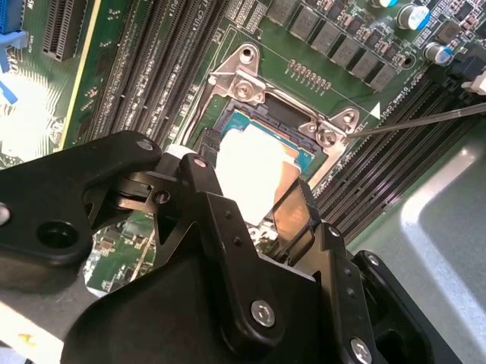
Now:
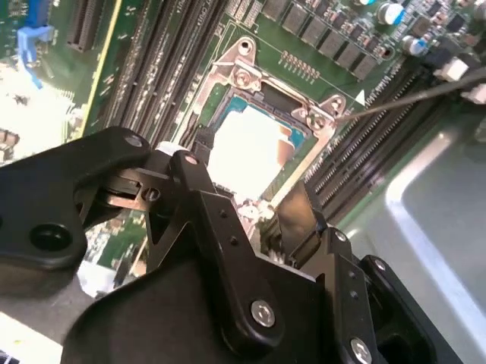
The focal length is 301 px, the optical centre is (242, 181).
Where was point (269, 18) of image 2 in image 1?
[275, 22]
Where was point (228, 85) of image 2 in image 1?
[228, 97]
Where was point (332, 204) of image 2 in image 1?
[342, 224]
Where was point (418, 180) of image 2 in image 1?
[438, 201]
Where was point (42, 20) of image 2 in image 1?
[13, 24]
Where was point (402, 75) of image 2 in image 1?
[423, 86]
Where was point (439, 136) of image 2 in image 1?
[462, 153]
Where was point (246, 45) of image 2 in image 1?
[248, 52]
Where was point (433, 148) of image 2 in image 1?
[456, 165]
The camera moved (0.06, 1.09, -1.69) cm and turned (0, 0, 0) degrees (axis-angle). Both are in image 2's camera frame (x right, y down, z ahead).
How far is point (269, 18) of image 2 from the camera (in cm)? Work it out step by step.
In image 1: (275, 22)
Lens distortion: small
Without the rotation = (275, 22) rotated by (0, 0, 0) degrees = (275, 22)
Disparity in x = 275 - 269 = 6 px, too small to triangulate
Depth ≈ 13.5 cm
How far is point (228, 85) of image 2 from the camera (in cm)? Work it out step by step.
In image 1: (228, 97)
Lens distortion: small
Without the rotation = (228, 97) rotated by (0, 0, 0) degrees = (228, 97)
Disparity in y = 97 - 85 = 12 px
Pixels from centre = 97 - 181 = -84 px
Depth = (focal length × move down - pixels from centre × move ahead) / disparity = (301 × 1.09 - (-84) × (-1.69)) / 12 = (328.09 - 141.96) / 12 = 186.13 / 12 = 15.5 cm
